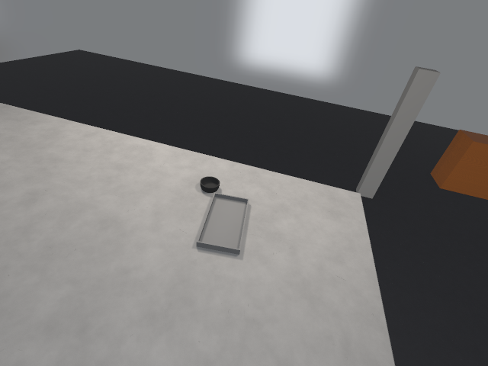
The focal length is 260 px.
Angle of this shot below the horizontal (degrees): 35
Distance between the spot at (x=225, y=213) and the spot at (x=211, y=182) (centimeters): 12.5
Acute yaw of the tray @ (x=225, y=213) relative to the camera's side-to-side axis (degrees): 83
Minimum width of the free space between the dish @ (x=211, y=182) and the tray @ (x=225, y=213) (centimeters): 1.3
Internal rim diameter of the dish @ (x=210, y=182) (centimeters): 4.7
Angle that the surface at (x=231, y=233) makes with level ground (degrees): 0
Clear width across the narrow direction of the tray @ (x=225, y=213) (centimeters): 8.6
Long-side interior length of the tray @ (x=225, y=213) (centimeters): 16.6
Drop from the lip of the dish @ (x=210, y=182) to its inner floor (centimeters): 1.5
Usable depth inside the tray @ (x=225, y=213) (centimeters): 1.1
